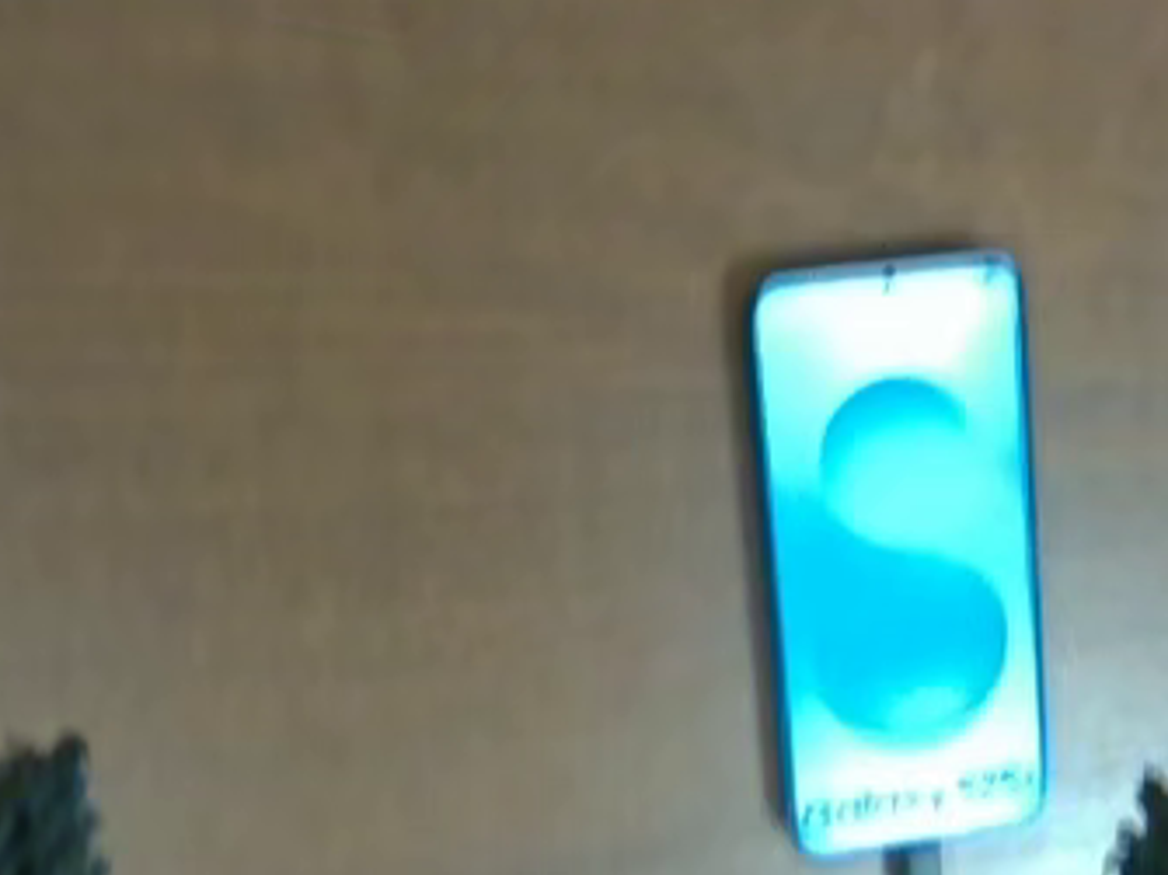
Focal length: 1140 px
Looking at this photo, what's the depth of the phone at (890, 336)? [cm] 29 centimeters, roughly.
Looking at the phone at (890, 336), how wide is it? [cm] Just about 7 centimeters.
